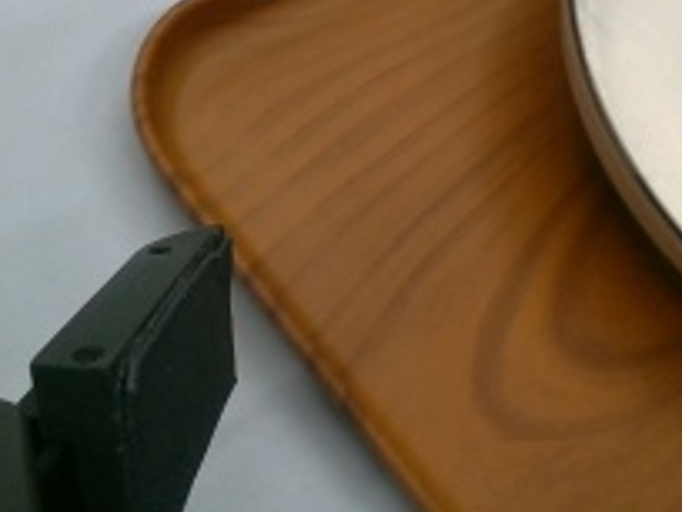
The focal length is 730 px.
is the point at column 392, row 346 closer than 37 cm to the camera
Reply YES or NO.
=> YES.
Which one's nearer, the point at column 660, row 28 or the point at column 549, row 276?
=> point at column 549, row 276
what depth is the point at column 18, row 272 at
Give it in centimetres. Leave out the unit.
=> 15.4
